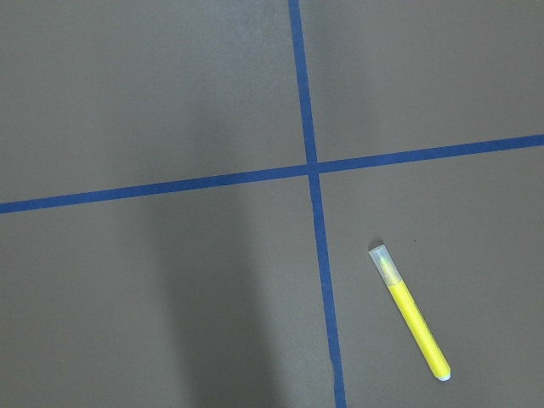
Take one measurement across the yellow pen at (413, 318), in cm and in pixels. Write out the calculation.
True size ≈ 13.6 cm
Endpoints: (375, 247), (446, 379)
Size in the image = √((446 - 375)² + (379 - 247)²) = 150 px
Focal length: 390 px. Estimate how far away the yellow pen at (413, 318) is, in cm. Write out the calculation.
Depth = focal length · true size / size in the image = 390 · 13.6 / 150 = 35.4 cm
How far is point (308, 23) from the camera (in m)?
0.369
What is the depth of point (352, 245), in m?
0.370
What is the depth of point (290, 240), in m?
0.373
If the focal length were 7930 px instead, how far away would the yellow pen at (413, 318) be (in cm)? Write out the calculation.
Depth = focal length · true size / size in the image = 7930 · 13.6 / 150 = 719.0 cm
